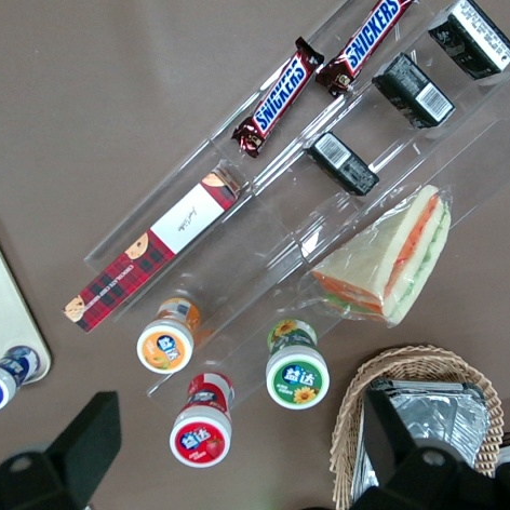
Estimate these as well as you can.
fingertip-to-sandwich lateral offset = Right 3 inches
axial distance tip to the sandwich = 7 inches
